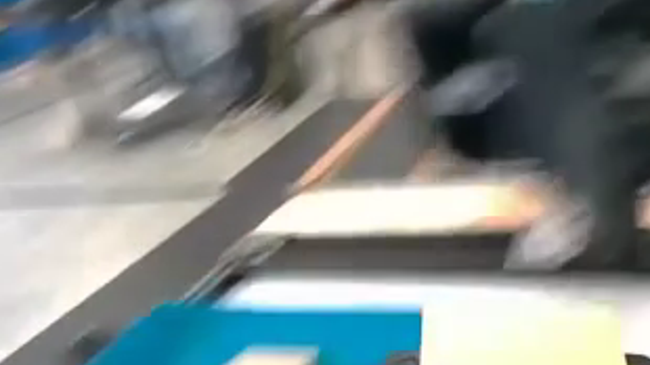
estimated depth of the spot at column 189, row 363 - 0.54 m
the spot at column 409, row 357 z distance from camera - 0.10 m
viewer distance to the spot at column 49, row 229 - 3.53 m
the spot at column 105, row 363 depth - 0.49 m
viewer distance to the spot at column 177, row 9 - 4.61 m
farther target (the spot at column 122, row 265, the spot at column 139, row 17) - the spot at column 139, row 17
